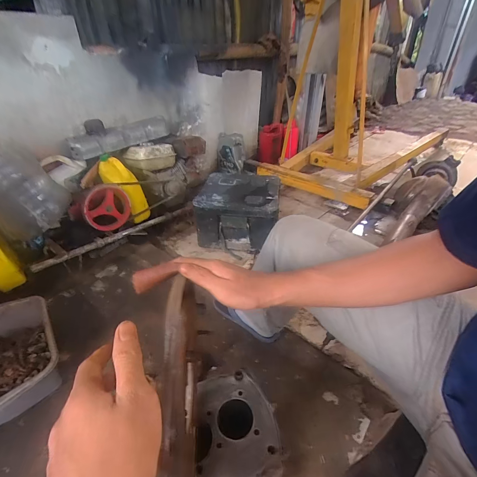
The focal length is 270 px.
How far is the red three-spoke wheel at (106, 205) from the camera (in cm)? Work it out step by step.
Endpoints: (81, 210), (131, 210)
True size ≈ 20.6 cm
Size in the image = 131 - 81 = 50 px
Distance from the camera = focal length * true size / size in the image = 270 * 20.6 / 50 = 111.2 cm
